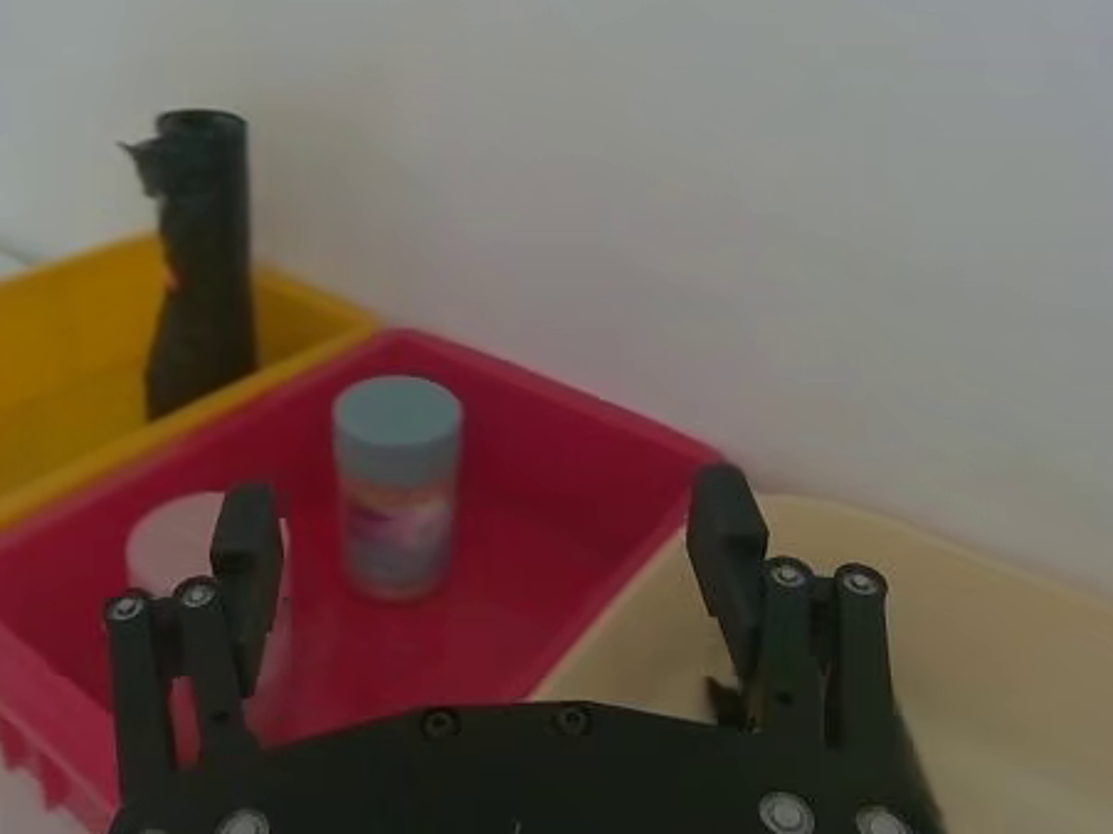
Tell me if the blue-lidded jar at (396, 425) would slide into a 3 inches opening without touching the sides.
Yes
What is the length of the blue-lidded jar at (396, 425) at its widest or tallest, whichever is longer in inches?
3.5
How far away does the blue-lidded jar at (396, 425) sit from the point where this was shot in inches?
14.3
